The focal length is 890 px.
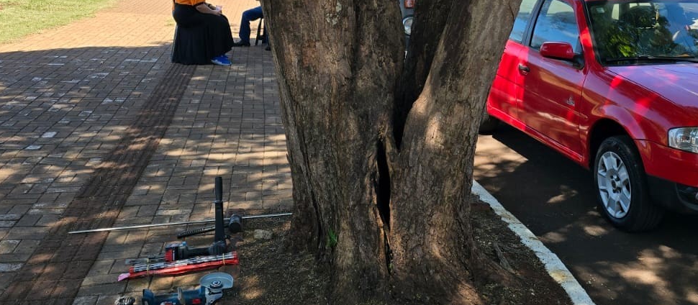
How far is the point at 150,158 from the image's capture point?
25.4ft

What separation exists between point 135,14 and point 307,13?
18.2m

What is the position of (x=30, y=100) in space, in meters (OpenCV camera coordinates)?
(-3.57, -0.59, 10.30)

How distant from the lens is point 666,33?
663 centimetres

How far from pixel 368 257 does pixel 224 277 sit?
865 millimetres

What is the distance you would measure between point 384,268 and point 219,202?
129 cm

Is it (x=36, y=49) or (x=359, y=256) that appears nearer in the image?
(x=359, y=256)

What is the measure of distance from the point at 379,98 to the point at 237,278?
4.39 feet

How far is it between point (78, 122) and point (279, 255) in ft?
16.0

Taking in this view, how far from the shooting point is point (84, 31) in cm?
1757

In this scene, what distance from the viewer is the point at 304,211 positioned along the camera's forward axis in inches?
190

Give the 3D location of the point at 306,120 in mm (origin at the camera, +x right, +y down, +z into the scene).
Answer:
(-198, -152, 4260)

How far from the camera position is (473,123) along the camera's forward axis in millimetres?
4135

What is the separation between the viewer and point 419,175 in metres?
4.18

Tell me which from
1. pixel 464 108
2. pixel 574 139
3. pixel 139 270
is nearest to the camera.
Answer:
pixel 464 108

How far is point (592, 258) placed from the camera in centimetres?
533

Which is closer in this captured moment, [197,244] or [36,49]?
[197,244]

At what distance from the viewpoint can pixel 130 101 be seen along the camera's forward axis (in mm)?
10416

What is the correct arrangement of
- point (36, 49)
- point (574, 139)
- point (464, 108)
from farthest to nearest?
point (36, 49)
point (574, 139)
point (464, 108)

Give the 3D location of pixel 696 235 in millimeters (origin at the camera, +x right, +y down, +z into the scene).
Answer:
(2251, 541, 5668)

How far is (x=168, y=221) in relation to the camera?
6.05 m

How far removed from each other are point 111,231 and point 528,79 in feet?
11.1

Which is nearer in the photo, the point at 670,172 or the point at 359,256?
the point at 359,256
